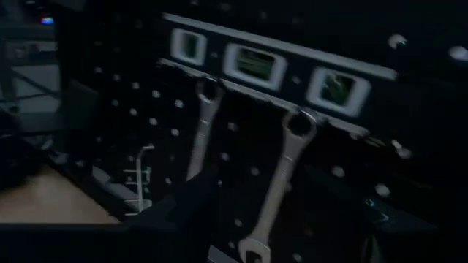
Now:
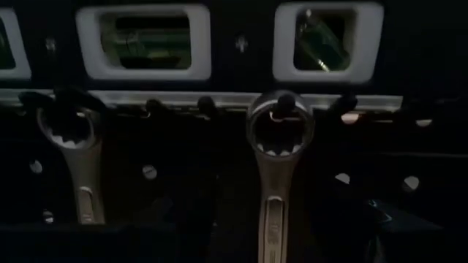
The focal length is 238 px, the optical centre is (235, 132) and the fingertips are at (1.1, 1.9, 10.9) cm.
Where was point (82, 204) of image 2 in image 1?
[201, 128]
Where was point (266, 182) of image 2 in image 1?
[287, 149]
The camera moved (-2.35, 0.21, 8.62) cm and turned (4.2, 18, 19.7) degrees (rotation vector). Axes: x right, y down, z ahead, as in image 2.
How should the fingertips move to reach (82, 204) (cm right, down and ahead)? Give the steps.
Match in image 1: (201, 128)
Lens distortion: small
Corrected for the turn = (201, 128) rotated by (-4.2, -18, -19.7) degrees = (123, 172)
Parallax in x = 123 - 82 = 41 px
Pixels from centre = 123 - 235 = -112 px
Depth = (focal length * move right - pixels from centre * move ahead) / parallax = (238 * (-2.35) - (-112) * 8.62) / 41 = (-559.3 - (-965.44)) / 41 = 406.14 / 41 = 9.9 cm
Right of the camera = (x - centre x) * depth / focal length = (82 - 235) * 9.9 / 238 = -6.4 cm
Down from the camera = (y - centre y) * depth / focal length = (204 - 132) * 9.9 / 238 = 3.0 cm
From the fingertips = (right, down, depth) - fingertips = (-6.4, 3.0, 9.9) - (1.1, 1.9, 10.9) = (-7.5, 1.1, -1.0) cm
Between the fingers? no
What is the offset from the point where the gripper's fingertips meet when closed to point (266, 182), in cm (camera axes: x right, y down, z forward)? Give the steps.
Match in image 1: (287, 149)
Lens distortion: small
Corrected for the turn = (287, 149) rotated by (-4.2, -18, -19.7) degrees = (218, 160)
Parallax in x = 218 - 266 = -48 px
Pixels from centre = 218 - 235 = -17 px
Depth = (focal length * move right - pixels from centre * move ahead) / parallax = (238 * (-2.35) - (-17) * 8.62) / (-48) = (-559.3 - (-146.54)) / (-48) = -412.76 / (-48) = 8.6 cm
Right of the camera = (x - centre x) * depth / focal length = (266 - 235) * 8.6 / 238 = 1.1 cm
Down from the camera = (y - centre y) * depth / focal length = (182 - 132) * 8.6 / 238 = 1.8 cm
From the fingertips = (right, down, depth) - fingertips = (1.1, 1.8, 8.6) - (1.1, 1.9, 10.9) = (0.0, -0.1, -2.3) cm
Between the fingers? yes
